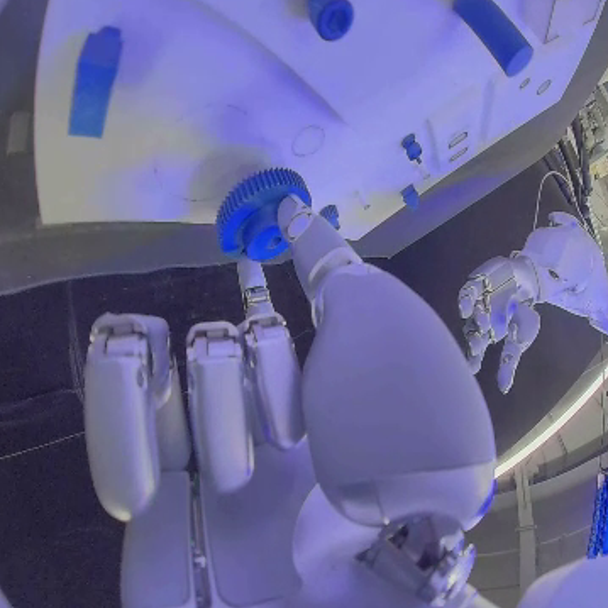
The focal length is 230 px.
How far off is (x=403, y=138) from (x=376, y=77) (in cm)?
9.5

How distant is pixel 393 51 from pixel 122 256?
0.700 ft

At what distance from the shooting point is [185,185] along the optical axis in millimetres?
125

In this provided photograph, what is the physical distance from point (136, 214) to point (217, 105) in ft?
0.263

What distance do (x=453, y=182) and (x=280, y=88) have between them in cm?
35.9

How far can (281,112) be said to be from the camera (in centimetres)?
11.0

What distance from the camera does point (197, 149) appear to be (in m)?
0.107

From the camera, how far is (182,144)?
99 millimetres

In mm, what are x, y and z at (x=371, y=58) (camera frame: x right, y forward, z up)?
(31, 82, 95)

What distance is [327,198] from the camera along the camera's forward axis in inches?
8.79

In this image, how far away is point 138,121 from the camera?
0.074m

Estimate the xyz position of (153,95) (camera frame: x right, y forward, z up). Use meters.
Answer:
(-0.065, 0.068, 0.069)

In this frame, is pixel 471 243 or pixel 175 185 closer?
pixel 175 185

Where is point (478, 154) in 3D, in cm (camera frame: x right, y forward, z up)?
(25.8, 24.9, 17.9)

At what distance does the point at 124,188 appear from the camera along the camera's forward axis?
9.9cm

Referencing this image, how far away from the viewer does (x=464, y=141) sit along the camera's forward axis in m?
0.188

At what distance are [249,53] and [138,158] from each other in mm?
69

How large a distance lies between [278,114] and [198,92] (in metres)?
0.047

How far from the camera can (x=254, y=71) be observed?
0.270ft

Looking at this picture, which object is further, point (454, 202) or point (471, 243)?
point (471, 243)

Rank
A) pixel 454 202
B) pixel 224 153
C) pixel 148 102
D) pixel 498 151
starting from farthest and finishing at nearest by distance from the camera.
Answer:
pixel 454 202 > pixel 498 151 > pixel 224 153 > pixel 148 102

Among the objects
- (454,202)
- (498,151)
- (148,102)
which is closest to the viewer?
(148,102)

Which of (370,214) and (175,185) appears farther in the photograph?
(370,214)
